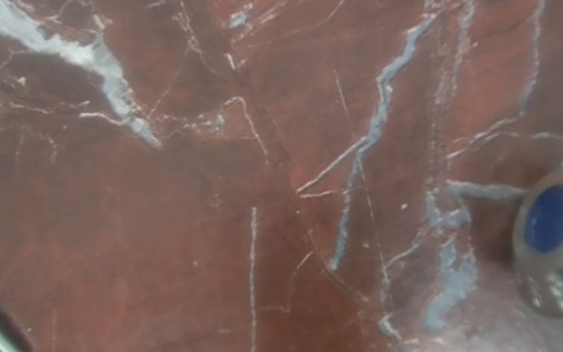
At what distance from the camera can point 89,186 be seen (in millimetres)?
130

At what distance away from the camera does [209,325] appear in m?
0.12

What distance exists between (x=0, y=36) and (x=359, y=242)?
0.13 metres

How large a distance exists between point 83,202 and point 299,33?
83mm

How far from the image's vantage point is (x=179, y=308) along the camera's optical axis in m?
0.12

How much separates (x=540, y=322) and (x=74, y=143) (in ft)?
0.48

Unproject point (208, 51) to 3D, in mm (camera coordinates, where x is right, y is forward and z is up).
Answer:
(-22, 125, 36)

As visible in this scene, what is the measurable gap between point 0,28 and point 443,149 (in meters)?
0.14

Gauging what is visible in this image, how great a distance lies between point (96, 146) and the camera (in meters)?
0.13

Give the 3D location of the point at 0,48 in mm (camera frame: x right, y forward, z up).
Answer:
(-92, 134, 39)

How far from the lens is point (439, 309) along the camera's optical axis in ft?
0.38

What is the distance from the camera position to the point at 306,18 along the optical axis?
12.2cm

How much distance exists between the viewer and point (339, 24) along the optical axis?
0.396 feet

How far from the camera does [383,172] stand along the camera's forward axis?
4.66 inches

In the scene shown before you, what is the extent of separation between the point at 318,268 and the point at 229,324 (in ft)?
0.10

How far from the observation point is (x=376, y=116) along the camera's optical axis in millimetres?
119

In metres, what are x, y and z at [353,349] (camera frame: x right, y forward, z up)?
(0.021, 0.118, -0.046)
